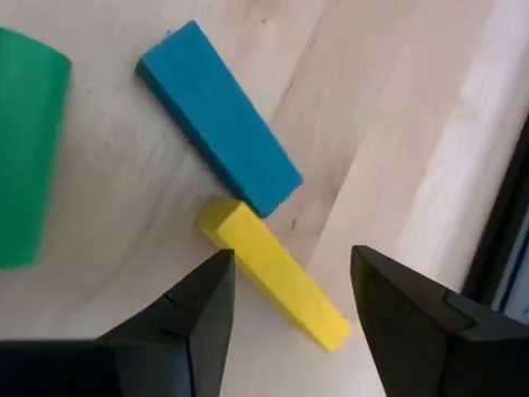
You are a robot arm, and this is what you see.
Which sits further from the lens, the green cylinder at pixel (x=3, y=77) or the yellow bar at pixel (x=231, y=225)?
yellow bar

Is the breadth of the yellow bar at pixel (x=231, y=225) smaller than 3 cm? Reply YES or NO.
YES

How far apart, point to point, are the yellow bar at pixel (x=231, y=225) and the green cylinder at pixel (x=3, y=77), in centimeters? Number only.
7.6

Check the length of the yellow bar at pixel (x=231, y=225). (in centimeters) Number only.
8.1

